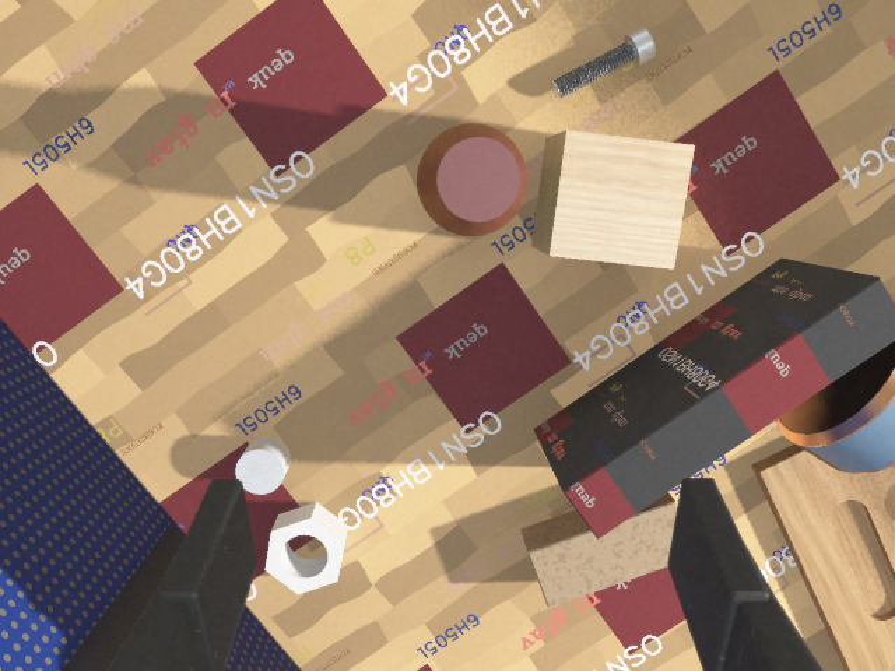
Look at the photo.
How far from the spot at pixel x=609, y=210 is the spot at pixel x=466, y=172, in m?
0.088 meters.
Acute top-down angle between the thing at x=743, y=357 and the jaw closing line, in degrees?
35 degrees.
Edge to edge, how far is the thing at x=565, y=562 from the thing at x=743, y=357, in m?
0.026 meters.
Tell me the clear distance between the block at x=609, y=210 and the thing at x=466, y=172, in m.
0.017 meters.
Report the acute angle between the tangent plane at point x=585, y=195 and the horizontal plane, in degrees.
0 degrees.
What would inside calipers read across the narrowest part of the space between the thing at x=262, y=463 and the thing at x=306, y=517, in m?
0.020 meters.
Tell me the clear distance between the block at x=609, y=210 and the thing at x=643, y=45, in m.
0.018 meters.
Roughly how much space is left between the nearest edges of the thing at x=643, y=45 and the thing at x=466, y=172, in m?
0.039 meters.
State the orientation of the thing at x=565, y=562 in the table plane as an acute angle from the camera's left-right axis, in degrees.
20 degrees.
